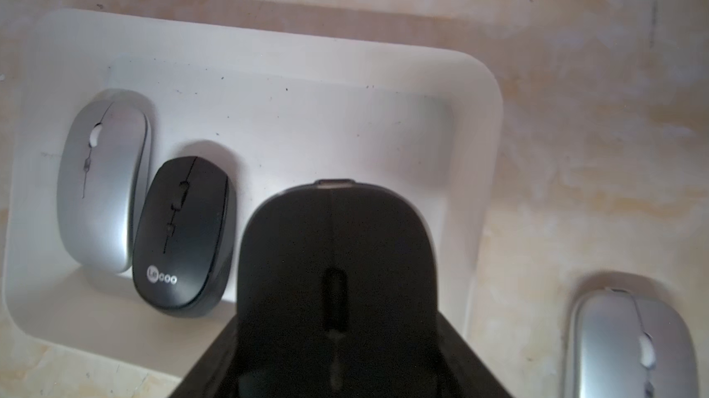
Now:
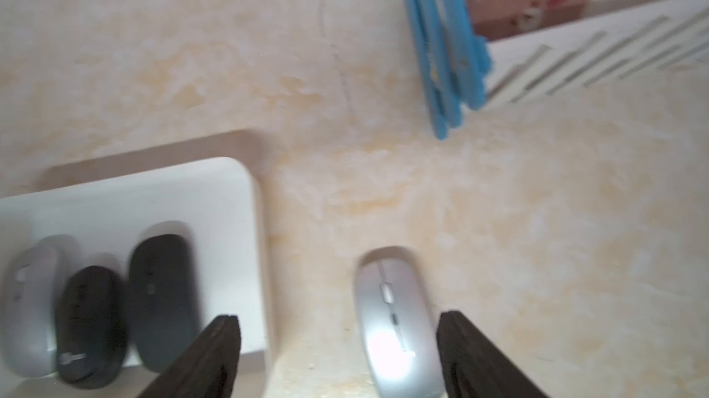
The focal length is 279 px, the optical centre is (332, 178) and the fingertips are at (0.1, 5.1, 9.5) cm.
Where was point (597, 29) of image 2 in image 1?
out of view
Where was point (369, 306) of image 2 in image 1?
[609, 357]
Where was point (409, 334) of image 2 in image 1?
out of view
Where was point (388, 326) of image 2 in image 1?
[633, 395]
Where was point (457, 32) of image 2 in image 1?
out of view
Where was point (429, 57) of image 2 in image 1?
out of view
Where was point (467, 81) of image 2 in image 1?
out of view
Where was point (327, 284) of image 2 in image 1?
[520, 293]
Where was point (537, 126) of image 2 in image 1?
out of view
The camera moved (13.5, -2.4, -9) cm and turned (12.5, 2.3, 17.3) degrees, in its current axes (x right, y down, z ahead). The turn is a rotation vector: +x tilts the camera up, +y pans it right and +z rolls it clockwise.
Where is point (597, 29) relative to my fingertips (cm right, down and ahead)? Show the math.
Same point in image 1: out of view, so can't triangulate
Depth by eye ≈ 15.8 cm
Right of the camera ≈ 15.1 cm
Down from the camera ≈ -7.9 cm
From the fingertips = (right, down, depth) − fingertips = (15.1, -7.9, 15.8) − (0.1, 5.1, 9.5) = (15.0, -13.0, 6.3) cm
Would closing now pinch that exact spot? no
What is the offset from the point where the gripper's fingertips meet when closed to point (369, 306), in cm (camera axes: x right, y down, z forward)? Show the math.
Same point in image 1: (609, 357)
Lens distortion: small
Without the rotation = (609, 357) rotated by (-12.5, -2.3, -17.3) degrees = (678, 339)
Disparity in x = 678 − 369 = 309 px
Pixels from centre = 678 − 332 = 346 px
Depth = (focal length × move right − pixels from centre × move ahead) / disparity = (279 × 13.5 − 346 × (-9)) / 309 = (3766.5 − (-3114)) / 309 = 6880.5 / 309 = 22.3 cm
Right of the camera ≈ 3.0 cm
Down from the camera ≈ 9.6 cm
From the fingertips = (right, down, depth) − fingertips = (3.0, 9.6, 22.3) − (0.1, 5.1, 9.5) = (2.9, 4.5, 12.8) cm
Would closing now pinch that exact spot? no
